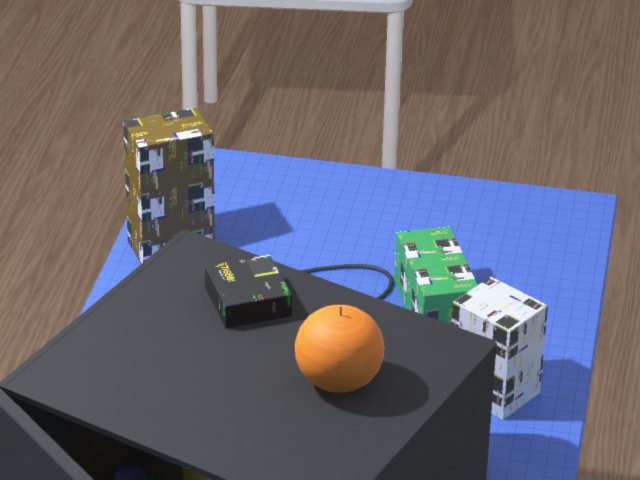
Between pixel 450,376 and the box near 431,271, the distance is 0.42 m.
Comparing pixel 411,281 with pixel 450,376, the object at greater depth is pixel 411,281.
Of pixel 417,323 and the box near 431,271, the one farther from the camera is the box near 431,271.
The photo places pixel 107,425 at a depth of 2.03 m.
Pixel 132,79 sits 4.64 m from the camera.
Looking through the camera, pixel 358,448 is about 2.01 m away.
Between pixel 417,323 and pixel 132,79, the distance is 2.55 m.
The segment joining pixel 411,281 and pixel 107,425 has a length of 0.60 m.
